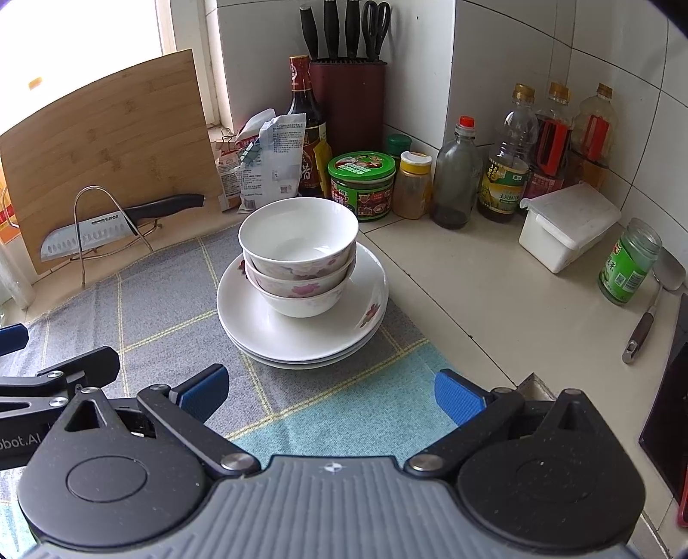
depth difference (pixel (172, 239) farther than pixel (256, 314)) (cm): 13.1
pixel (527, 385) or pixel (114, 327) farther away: pixel (114, 327)
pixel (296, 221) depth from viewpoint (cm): 32.6
